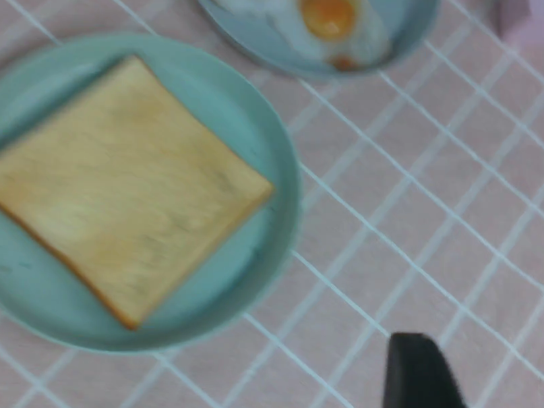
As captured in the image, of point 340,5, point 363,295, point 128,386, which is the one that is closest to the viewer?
point 128,386

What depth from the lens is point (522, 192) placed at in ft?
1.417

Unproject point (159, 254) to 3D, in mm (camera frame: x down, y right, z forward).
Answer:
(27, -59, 320)

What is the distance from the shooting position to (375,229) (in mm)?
386

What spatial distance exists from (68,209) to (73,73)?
0.091 metres

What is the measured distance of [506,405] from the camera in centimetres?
36.7

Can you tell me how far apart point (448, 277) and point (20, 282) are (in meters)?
0.253

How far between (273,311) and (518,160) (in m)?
0.221

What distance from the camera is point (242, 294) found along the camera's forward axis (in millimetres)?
334

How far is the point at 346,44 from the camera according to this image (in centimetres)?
42.5

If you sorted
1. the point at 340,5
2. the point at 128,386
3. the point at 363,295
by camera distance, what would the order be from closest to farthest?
the point at 128,386
the point at 363,295
the point at 340,5

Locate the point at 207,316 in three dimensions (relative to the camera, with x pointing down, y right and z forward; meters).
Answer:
(0.061, -0.035, 0.326)

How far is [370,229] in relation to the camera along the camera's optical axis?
38.5 centimetres

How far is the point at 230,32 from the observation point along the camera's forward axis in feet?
1.267

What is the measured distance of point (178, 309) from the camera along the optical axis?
1.081 feet

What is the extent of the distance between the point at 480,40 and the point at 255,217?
9.64 inches

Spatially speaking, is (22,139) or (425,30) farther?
(425,30)

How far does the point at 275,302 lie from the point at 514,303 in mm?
163

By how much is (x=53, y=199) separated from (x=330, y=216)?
164 mm

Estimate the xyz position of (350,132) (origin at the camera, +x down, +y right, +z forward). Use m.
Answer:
(-0.048, 0.052, 0.409)

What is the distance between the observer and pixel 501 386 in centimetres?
37.1

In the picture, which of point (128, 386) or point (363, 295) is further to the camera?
point (363, 295)

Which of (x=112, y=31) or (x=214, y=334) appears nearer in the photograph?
(x=214, y=334)
